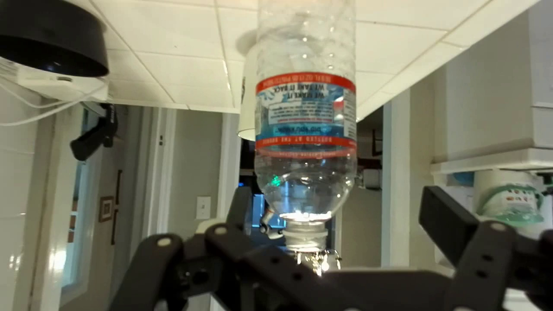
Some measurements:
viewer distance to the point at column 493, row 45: 1.25 m.
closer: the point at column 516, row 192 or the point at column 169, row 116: The point at column 516, row 192.
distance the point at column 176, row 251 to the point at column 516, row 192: 1.49 m.
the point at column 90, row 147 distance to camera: 0.59 m.
